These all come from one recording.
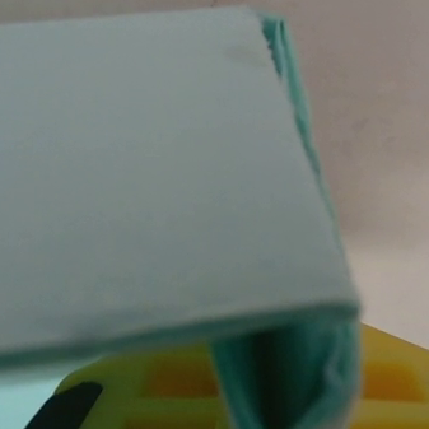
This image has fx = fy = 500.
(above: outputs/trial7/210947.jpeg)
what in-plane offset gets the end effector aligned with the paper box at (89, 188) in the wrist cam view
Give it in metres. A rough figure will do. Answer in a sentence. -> Lining up the fingers on the paper box at (89, 188) means moving them 0.03 m to the left and 0.04 m up.
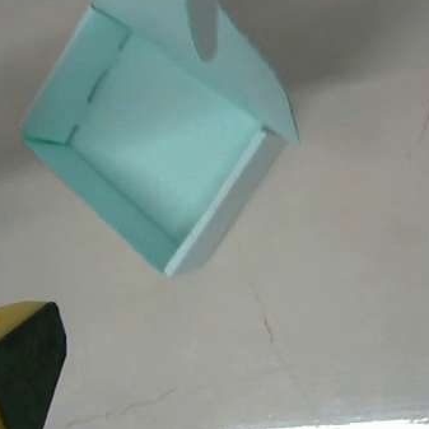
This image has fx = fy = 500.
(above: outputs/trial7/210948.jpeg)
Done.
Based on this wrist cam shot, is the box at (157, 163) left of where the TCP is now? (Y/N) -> Y
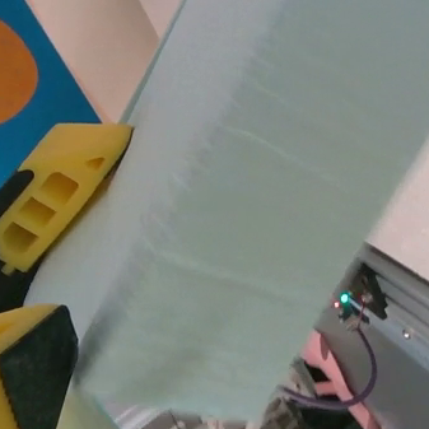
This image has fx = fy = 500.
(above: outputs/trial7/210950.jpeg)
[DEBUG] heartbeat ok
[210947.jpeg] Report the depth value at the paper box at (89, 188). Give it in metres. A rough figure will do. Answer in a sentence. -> The paper box at (89, 188) appears at a camera distance of 0.07 m.
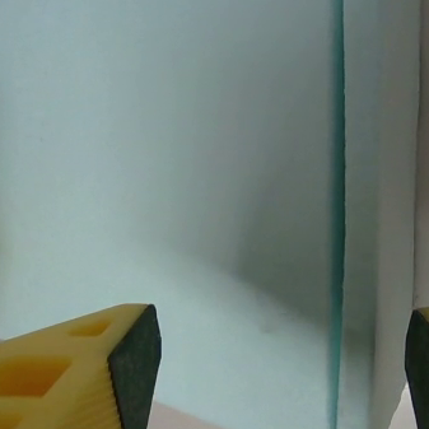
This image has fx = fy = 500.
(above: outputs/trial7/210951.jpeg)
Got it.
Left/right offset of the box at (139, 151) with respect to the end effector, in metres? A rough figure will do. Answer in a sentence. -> To line the gripper up with the box at (139, 151), it needs to move 0.03 m to the left.
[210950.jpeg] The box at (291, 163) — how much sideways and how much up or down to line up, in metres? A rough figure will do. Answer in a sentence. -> To line the gripper up with the box at (291, 163), it should move 0.00 m to the right and 0.03 m up.
